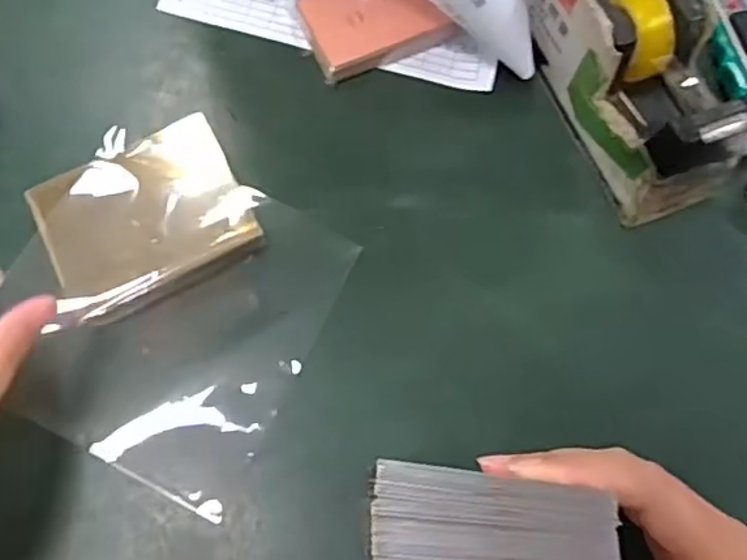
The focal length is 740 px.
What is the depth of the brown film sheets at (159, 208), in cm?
38.1
